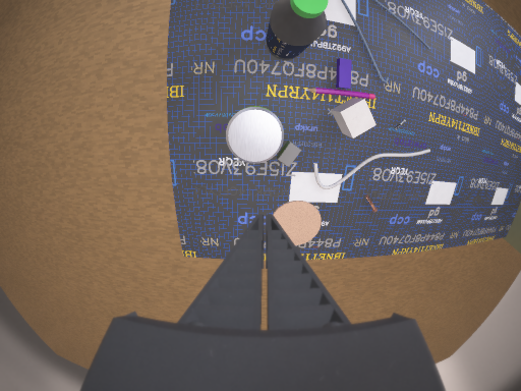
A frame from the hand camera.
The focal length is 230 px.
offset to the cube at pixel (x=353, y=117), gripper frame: 13 centimetres to the right, 4 centimetres up and 21 centimetres forward
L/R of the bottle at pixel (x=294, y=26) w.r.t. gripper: right
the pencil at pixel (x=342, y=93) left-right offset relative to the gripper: 12 centimetres to the right
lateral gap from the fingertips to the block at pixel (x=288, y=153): 4 centimetres to the right
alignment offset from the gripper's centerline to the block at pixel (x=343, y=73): 12 centimetres to the right and 11 centimetres up
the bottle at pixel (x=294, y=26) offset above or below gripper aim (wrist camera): 14 centimetres up
